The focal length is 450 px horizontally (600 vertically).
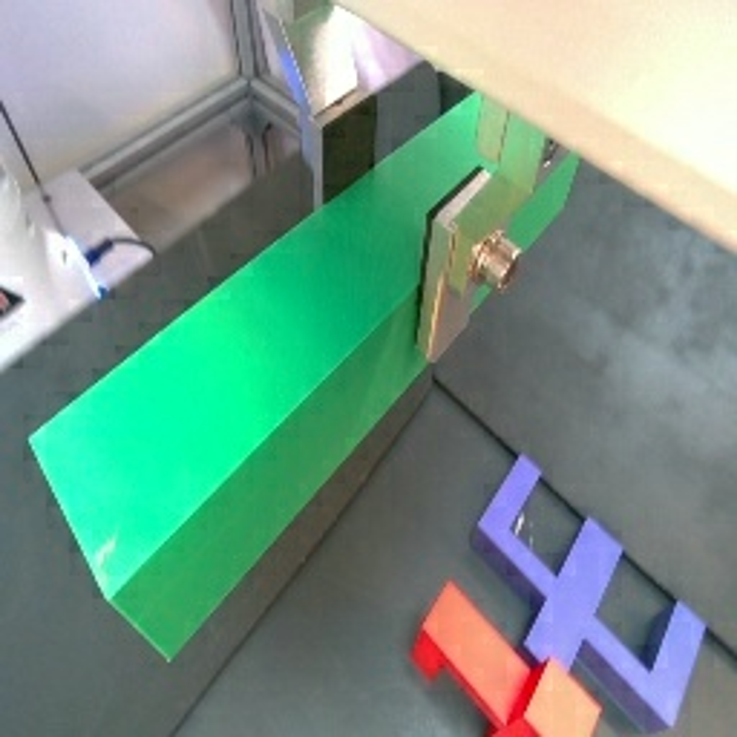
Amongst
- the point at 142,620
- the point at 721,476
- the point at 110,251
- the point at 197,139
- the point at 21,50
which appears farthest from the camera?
the point at 197,139

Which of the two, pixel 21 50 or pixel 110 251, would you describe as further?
pixel 21 50

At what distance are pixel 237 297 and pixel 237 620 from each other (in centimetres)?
25.5

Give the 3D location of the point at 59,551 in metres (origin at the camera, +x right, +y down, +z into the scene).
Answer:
(-0.164, 0.073, 0.243)

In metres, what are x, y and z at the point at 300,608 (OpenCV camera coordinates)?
(-0.046, 0.139, 0.352)

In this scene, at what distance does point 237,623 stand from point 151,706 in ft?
0.215

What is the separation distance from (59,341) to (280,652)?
0.221 metres

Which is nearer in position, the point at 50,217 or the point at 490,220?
the point at 490,220

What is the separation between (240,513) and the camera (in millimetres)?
119

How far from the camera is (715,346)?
34.4cm

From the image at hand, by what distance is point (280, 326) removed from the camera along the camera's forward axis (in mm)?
129

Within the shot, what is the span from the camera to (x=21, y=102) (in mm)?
560

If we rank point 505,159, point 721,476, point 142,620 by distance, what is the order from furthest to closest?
point 721,476, point 505,159, point 142,620

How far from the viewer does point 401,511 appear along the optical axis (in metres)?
0.391

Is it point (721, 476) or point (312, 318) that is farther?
point (721, 476)

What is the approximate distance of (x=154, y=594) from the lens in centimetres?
10.6

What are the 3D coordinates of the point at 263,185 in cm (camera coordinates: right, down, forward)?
(-5.8, -8.4, 27.0)

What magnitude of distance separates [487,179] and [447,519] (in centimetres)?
29.5

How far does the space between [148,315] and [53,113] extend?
1.627ft

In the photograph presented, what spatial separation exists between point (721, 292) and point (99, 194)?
2.294 feet

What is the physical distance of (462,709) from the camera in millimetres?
322

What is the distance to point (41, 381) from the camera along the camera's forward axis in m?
0.237

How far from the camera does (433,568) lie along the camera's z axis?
1.210 ft
